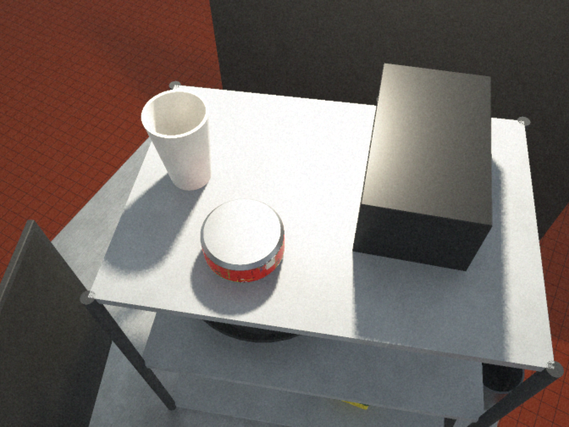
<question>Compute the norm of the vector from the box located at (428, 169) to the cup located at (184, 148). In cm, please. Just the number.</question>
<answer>24.0</answer>
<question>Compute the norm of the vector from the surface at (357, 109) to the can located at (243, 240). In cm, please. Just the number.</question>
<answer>25.3</answer>
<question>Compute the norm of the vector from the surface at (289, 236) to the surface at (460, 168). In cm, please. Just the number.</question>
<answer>18.6</answer>
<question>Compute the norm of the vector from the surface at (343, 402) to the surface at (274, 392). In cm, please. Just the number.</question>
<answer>11.5</answer>
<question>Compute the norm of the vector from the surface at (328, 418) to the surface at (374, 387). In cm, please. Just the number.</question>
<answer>21.5</answer>
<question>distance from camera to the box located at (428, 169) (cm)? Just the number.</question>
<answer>49.2</answer>
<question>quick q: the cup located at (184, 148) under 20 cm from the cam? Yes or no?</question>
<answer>No</answer>
